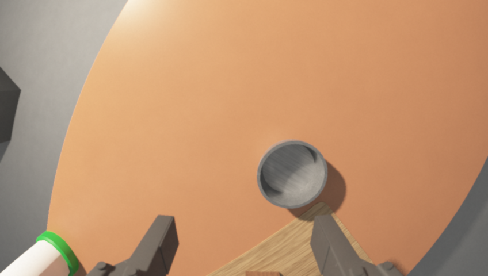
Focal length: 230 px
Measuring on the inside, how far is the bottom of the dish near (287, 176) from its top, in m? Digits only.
0.024
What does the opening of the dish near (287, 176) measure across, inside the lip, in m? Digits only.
0.062
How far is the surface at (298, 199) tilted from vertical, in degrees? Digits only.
6
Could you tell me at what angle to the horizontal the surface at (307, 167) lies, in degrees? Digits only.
0
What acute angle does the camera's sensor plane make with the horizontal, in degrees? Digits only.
11
